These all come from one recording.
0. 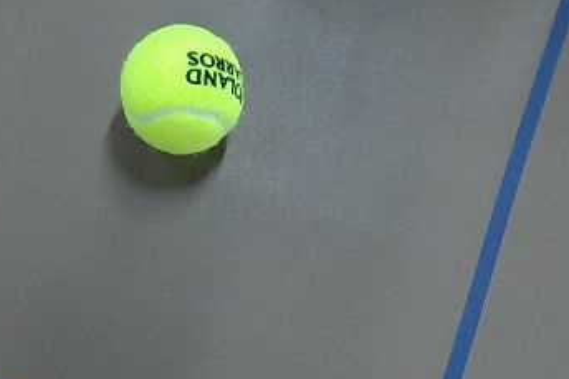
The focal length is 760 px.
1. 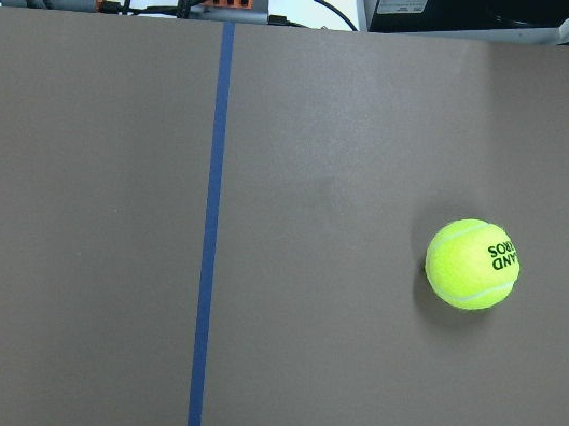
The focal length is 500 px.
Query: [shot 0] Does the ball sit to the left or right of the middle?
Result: left
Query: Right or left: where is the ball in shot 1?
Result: right
